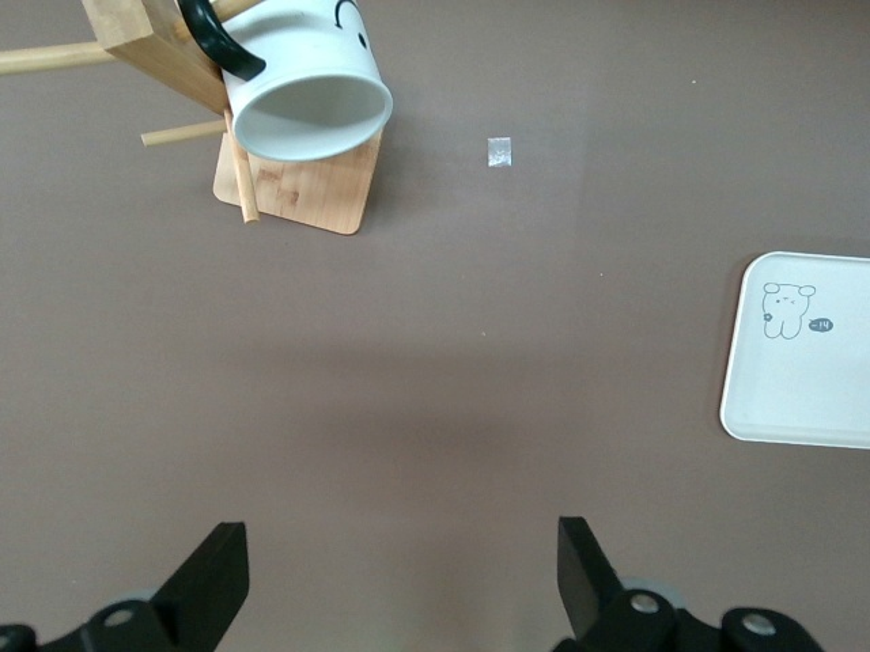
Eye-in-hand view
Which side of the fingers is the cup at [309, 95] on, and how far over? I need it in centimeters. That's 7.7 centimeters to the left.
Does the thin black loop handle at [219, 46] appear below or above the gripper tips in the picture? The thin black loop handle at [219, 46] appears above the gripper tips in the picture.
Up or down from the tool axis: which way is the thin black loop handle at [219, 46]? It's up in the gripper's frame.
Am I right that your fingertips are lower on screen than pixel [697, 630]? No.
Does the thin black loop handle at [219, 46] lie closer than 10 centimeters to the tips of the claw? No
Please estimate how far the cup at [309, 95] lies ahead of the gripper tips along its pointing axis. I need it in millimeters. 202 millimeters or so.
